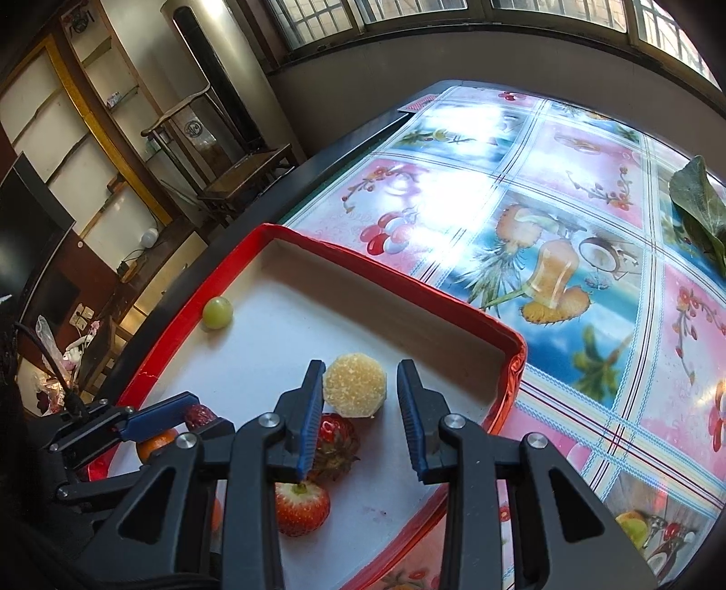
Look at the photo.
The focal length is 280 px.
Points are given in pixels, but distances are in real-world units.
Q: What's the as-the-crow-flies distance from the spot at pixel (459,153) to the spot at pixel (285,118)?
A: 66.4 in.
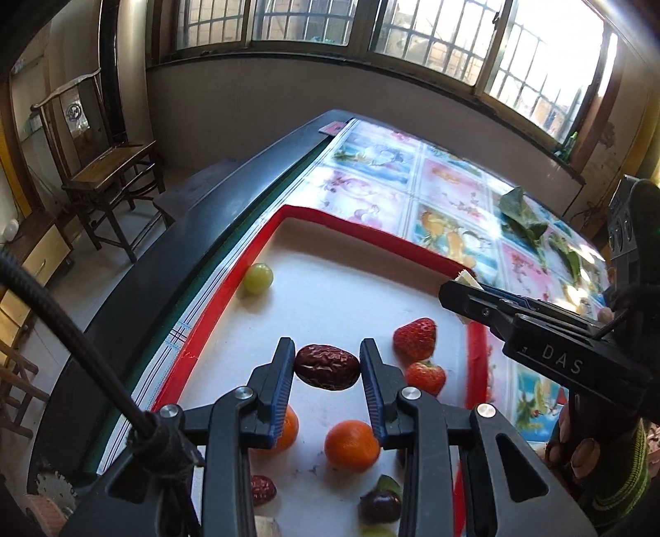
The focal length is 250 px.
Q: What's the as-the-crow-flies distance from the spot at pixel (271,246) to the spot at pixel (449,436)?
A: 7.7 in.
